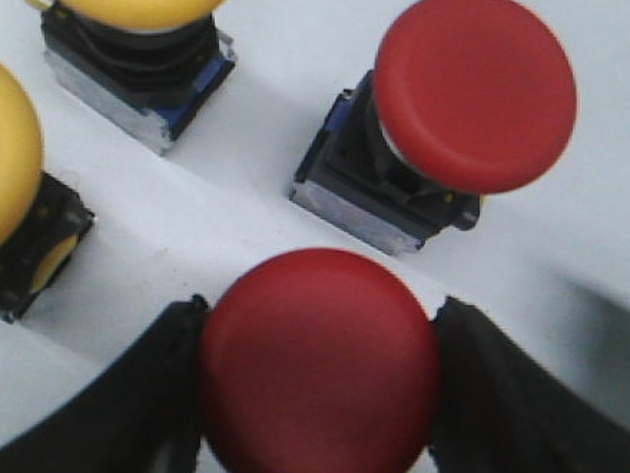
What is the depth value of pixel <623, 225>?
a) 109 millimetres
b) 786 millimetres
c) 211 millimetres
d) 407 millimetres
=> c
Estimate the camera's range to pixel <550, 409>.
a) 285 millimetres
b) 157 millimetres
c) 86 millimetres
=> c
Distance to pixel <368, 135> exceeds distance to pixel <40, 427> by how much?
a) 66 millimetres
b) 129 millimetres
=> a
Is pixel <385, 95> or is pixel <411, 257> the farther one from the camera?
a) pixel <385, 95>
b) pixel <411, 257>
=> b
How far apart, point to point, are pixel <385, 95> and pixel <411, 257>?
a) 81 millimetres
b) 171 millimetres
c) 39 millimetres
=> a
